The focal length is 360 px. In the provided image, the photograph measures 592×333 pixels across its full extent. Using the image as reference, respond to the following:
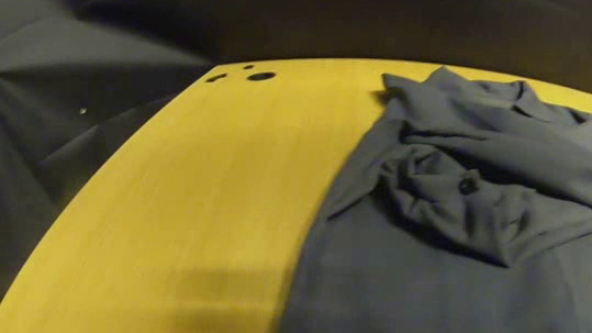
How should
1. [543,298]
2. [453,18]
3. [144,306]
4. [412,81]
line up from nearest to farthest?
[543,298], [144,306], [412,81], [453,18]

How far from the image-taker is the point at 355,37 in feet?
2.256

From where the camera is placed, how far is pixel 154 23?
0.659 meters

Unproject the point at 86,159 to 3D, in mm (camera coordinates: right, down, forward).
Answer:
(-469, -53, 702)

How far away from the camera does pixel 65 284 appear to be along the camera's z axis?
250mm

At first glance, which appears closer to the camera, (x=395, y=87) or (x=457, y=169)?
(x=457, y=169)

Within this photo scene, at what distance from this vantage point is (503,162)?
27.6 cm

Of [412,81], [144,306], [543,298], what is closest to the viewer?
[543,298]

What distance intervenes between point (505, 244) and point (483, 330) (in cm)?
7.7

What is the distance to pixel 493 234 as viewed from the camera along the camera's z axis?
0.721 ft

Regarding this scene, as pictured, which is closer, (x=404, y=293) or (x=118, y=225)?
(x=404, y=293)

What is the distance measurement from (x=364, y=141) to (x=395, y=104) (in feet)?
0.468

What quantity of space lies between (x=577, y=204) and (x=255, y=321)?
29.4 cm

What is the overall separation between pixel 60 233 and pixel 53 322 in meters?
0.128

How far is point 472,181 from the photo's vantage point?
0.257m

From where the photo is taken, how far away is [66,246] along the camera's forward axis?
29.5 cm

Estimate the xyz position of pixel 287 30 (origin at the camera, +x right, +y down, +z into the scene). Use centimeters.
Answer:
(-2.5, -32.9, 69.0)

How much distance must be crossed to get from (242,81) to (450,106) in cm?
38.4

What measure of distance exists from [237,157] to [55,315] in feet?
0.856

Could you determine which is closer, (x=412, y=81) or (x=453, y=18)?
(x=412, y=81)

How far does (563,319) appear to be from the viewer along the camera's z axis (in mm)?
161

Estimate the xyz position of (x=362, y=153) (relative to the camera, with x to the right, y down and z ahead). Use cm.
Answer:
(6.3, -1.6, 33.6)

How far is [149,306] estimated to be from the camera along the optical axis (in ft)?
0.728
